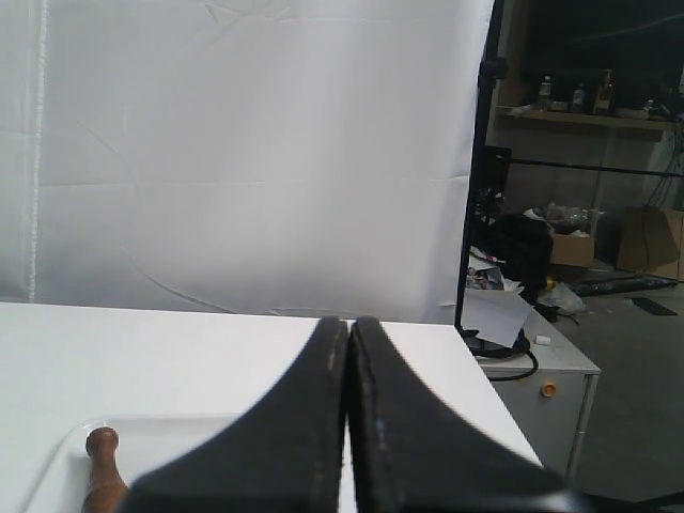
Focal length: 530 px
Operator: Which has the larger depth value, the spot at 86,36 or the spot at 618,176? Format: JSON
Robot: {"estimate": "spot at 618,176"}
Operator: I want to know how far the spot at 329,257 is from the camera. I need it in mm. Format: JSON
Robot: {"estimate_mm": 815}
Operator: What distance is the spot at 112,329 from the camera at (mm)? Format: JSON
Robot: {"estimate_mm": 657}
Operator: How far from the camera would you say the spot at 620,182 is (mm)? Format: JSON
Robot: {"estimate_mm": 3850}
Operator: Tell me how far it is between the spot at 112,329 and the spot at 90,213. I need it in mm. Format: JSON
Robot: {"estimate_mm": 206}
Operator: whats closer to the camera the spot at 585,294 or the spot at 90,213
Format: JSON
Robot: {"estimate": "spot at 90,213"}
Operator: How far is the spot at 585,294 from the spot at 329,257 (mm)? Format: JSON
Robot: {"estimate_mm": 3075}
